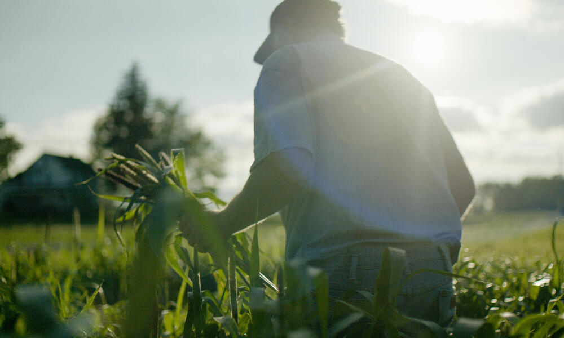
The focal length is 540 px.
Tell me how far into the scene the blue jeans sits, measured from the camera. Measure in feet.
~4.2 ft
